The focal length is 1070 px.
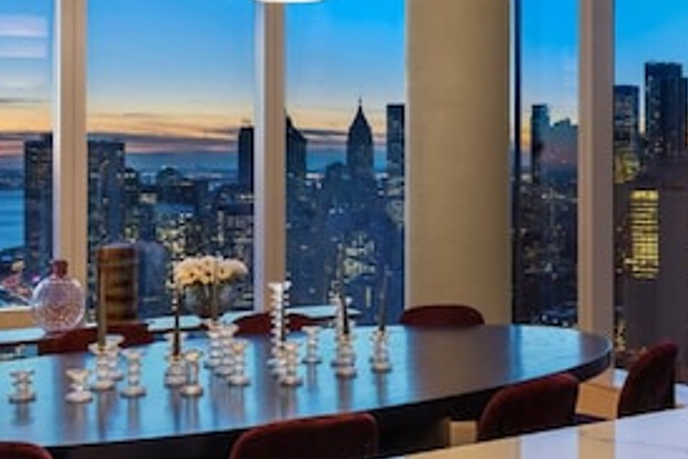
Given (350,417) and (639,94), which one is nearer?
(350,417)

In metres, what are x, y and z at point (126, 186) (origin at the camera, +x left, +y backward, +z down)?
(1.14, -6.01, -0.24)

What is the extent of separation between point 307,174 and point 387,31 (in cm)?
100

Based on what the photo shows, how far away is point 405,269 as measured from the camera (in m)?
6.40

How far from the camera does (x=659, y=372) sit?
3.59 m

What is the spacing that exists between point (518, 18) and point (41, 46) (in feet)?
8.83

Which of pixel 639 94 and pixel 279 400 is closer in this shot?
pixel 279 400

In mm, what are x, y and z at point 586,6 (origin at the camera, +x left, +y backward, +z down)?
(-1337, -5772, -1242)

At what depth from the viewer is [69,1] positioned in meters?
5.78

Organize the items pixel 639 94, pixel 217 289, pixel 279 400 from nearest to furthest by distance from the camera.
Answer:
1. pixel 279 400
2. pixel 217 289
3. pixel 639 94

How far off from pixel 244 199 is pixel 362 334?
2.03 meters

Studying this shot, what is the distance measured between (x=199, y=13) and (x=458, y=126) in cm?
157

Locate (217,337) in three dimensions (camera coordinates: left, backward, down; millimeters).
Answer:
(421, -3817, 367)

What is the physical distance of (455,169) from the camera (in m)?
6.17

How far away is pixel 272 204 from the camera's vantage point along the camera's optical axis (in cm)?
619

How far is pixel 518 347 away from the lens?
407cm

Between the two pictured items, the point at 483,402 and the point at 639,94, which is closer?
the point at 483,402

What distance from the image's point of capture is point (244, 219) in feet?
20.6

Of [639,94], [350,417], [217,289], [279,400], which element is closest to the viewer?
[350,417]

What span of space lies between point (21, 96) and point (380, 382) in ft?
10.3

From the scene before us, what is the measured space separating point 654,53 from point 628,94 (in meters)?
0.31

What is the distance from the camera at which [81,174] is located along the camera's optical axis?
586 cm

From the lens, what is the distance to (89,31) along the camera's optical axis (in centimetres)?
589
